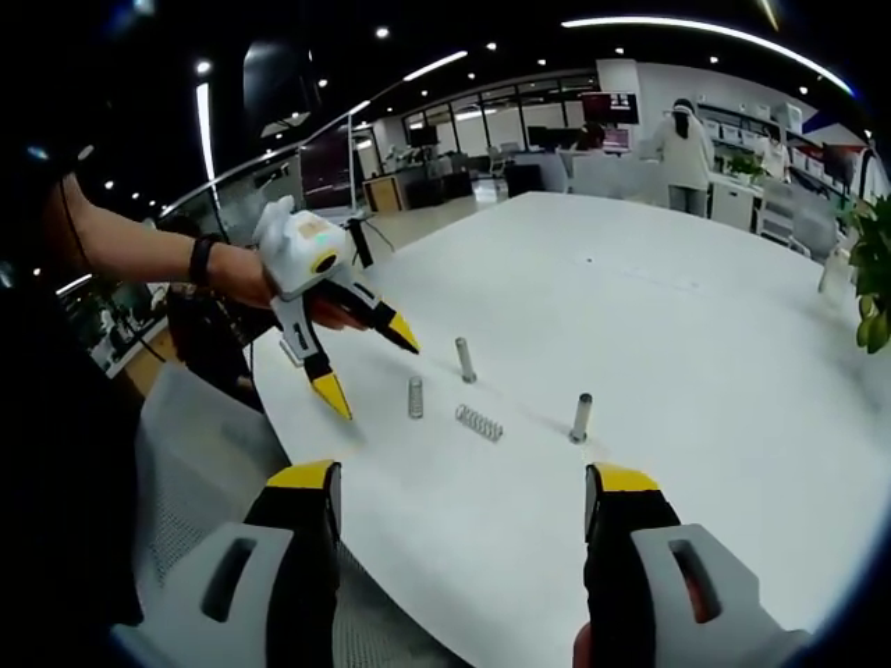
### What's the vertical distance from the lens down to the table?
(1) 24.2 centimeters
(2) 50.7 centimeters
1

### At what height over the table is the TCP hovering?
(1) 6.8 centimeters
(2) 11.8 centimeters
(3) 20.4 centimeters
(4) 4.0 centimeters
2

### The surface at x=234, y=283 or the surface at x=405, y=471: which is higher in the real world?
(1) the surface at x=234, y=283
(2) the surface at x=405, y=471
1

